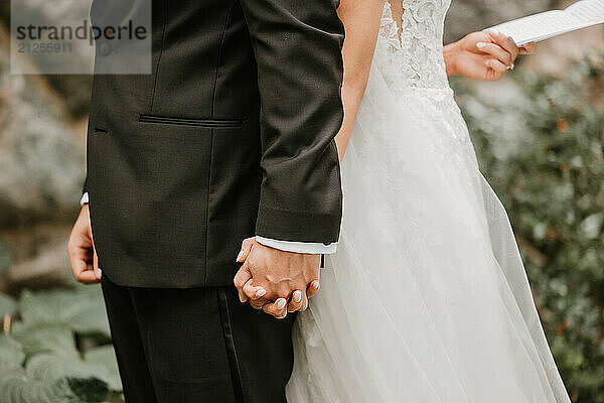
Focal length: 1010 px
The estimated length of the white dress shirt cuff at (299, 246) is 0.3 ft.
